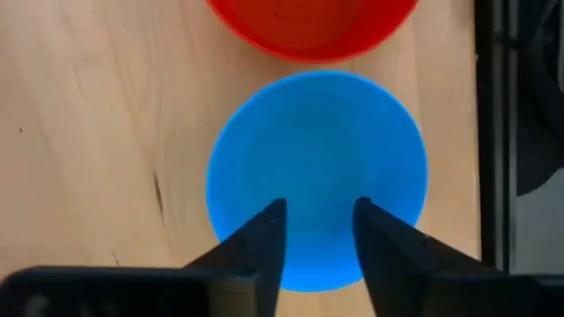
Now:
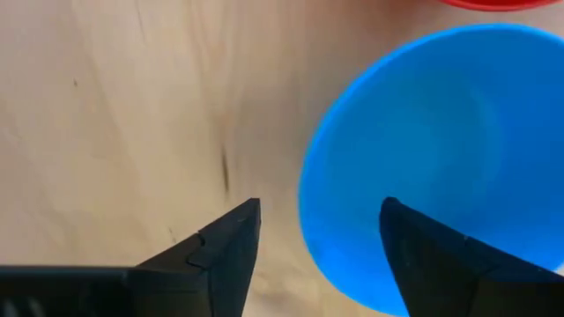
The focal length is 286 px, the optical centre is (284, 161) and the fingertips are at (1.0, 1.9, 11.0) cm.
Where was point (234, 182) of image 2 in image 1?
[167, 201]
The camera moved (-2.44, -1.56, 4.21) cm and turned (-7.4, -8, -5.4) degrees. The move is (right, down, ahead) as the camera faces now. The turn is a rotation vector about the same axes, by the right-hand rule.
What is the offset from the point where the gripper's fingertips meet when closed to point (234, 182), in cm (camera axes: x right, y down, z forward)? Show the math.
In image 1: (167, 201)
Lens distortion: small
Corrected for the turn = (167, 201) rotated by (7.4, 8, 5.4) degrees = (211, 154)
Shift in y = 154 − 182 = -28 px
Pixels from centre = 154 − 161 = -7 px
Depth = (focal length × move down − pixels from centre × move ahead) ÷ shift = (286 × (-1.56) − (-7) × 4.21) ÷ (-28) = (-446.16 − (-29.47)) ÷ (-28) = -416.69 ÷ (-28) = 14.9 cm
Right of the camera = (x − centre x) × depth ÷ focal length = (234 − 284) × 14.9 ÷ 286 = -2.6 cm
Down from the camera = (y − centre y) × depth ÷ focal length = (182 − 161) × 14.9 ÷ 286 = 1.1 cm
Offset = (right, down, depth) − fingertips = (-2.6, 1.1, 14.9) − (1.0, 1.9, 11.0) = (-3.6, -0.8, 3.9) cm
If I closed now, would that point be between the fingertips? no
